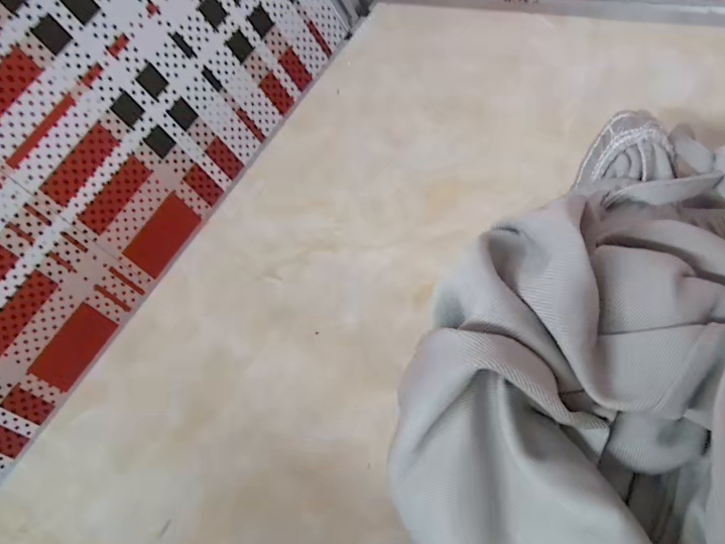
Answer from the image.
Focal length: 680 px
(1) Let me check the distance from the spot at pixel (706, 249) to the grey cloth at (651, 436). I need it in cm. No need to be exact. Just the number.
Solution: 7
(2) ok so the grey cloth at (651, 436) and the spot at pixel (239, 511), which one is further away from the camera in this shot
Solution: spot at pixel (239, 511)
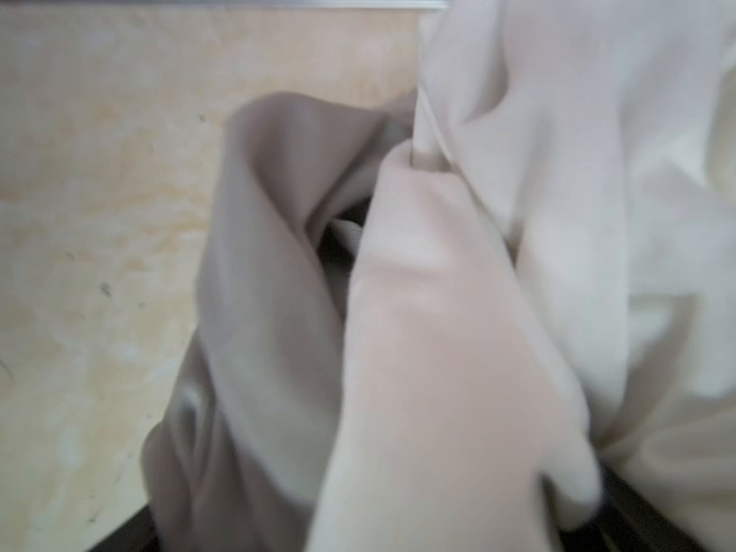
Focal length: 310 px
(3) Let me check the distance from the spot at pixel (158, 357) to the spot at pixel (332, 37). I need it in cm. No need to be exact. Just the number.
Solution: 29
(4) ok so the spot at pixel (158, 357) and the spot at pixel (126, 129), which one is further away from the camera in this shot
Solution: spot at pixel (126, 129)
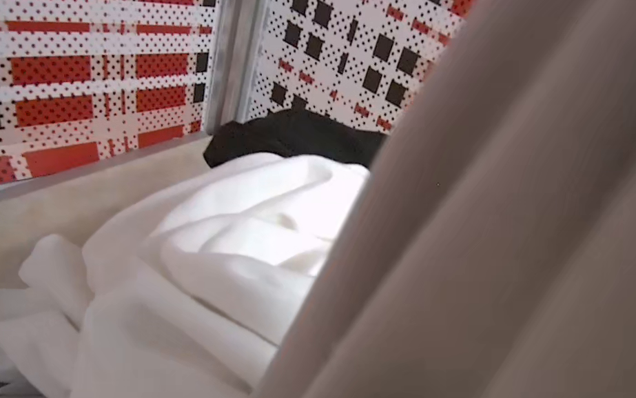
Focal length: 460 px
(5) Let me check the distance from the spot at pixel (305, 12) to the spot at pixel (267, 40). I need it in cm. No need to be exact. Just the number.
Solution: 6
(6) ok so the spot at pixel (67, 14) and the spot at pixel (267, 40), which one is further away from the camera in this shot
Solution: spot at pixel (267, 40)
